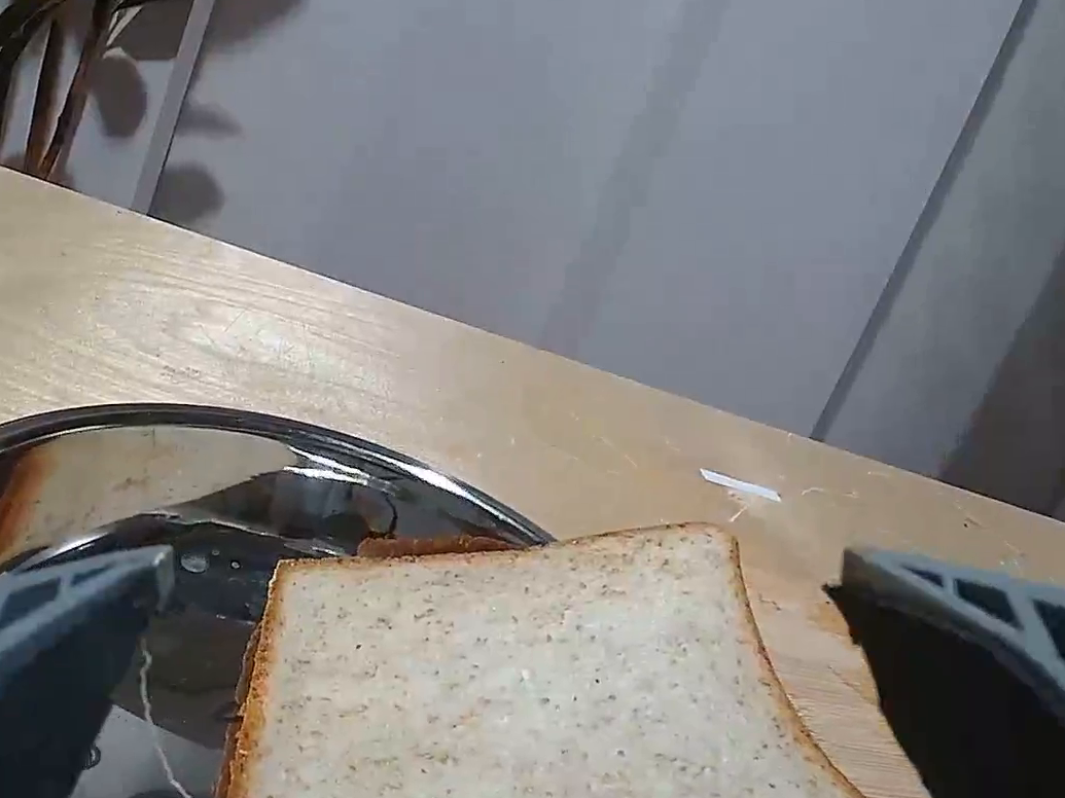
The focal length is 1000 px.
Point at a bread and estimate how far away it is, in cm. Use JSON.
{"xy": [542, 738], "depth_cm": 21.4}
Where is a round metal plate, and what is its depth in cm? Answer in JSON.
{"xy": [241, 491], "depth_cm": 27.8}
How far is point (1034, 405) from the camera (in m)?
2.162
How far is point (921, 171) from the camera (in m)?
1.761
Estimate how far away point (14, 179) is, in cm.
50.0
